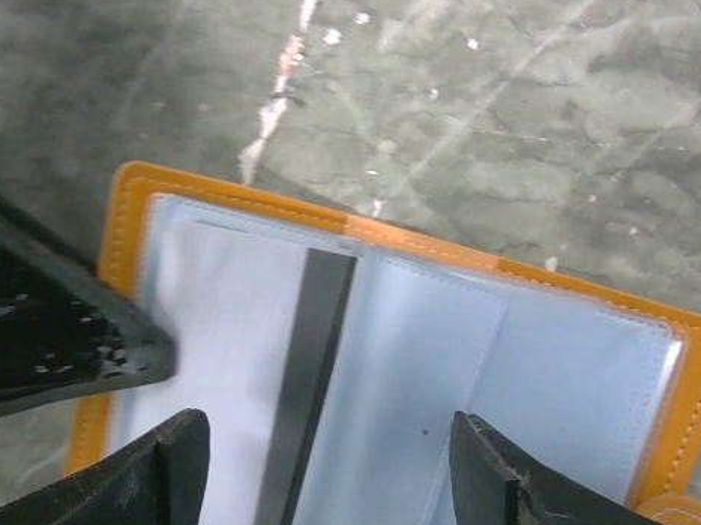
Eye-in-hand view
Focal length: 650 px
On which side, left or right, of the fingers is the pale credit card near 231,368?
left
Left or right of the claw is the orange card holder near 695,368?
right
From the fingertips, how far forward (along the gripper axis) is the orange card holder near 695,368 in centimetres?
1.9 cm
how far in front of the tool tip is the pale credit card near 231,368, along the approach
In centimetres, please.
2.4 cm
